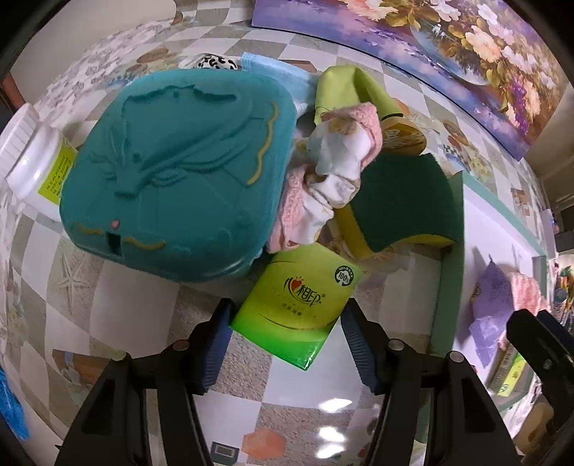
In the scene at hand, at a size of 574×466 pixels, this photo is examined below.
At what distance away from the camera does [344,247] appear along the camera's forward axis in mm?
145

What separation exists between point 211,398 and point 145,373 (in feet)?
0.233

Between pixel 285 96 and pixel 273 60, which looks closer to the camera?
pixel 285 96

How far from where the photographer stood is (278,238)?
92 millimetres

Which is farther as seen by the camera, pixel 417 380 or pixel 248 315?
pixel 248 315

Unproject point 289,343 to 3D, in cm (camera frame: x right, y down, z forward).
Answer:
(0.2, 4.9, 10.3)

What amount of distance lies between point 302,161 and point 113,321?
6.10 inches

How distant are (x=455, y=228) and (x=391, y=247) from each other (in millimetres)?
56

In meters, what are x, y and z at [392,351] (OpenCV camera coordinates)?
(0.041, 0.040, 0.071)

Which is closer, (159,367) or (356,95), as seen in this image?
(159,367)

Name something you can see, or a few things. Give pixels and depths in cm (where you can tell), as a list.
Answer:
- teal pouch (179, 172): 5.1 cm
- green tissue pack (301, 305): 10.8 cm
- pink-and-white cloth (323, 186): 7.8 cm
- white bottle (34, 158)

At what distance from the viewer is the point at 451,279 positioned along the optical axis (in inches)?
5.26

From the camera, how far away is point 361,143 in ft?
0.220

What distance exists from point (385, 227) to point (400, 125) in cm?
7.3

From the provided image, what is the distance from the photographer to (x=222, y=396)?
0.369 feet

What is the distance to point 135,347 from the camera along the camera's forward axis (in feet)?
0.363

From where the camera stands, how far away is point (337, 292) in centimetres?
11.1

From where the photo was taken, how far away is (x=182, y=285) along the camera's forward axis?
0.126 meters
